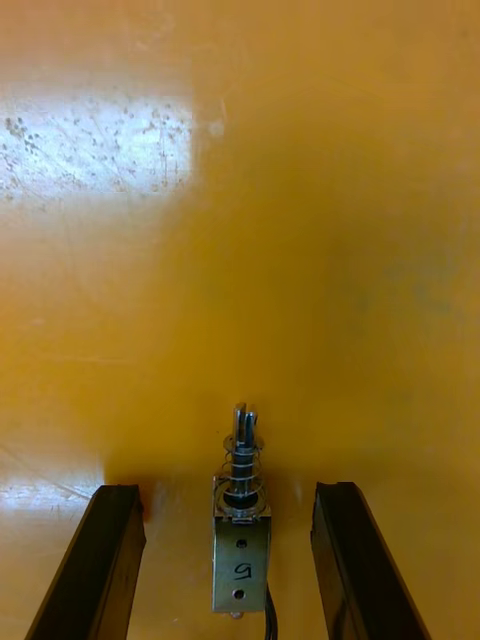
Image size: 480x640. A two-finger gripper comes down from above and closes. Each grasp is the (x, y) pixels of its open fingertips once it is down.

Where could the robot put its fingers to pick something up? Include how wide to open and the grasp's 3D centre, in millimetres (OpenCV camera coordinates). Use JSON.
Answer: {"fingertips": [[167, 493], [305, 498]], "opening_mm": 36, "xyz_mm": [2, 49, 102]}

